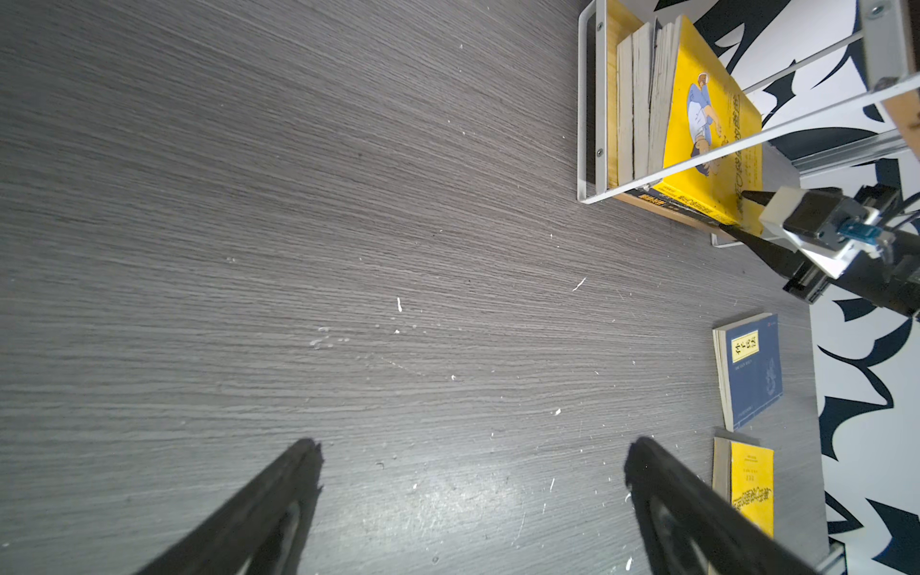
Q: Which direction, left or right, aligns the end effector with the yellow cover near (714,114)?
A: Right
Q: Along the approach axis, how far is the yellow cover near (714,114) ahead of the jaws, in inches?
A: 11.6 inches
